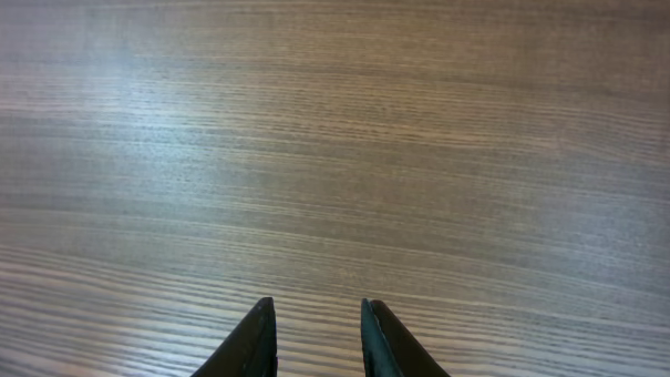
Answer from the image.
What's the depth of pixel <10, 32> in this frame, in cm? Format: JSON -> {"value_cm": 31.8}
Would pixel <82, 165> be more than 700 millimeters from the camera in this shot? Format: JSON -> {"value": false}
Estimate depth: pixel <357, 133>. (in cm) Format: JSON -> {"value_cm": 29.0}
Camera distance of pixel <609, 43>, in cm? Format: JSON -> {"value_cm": 27.5}
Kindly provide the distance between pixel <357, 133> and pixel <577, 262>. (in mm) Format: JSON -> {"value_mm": 194}
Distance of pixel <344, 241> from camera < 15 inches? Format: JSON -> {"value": true}
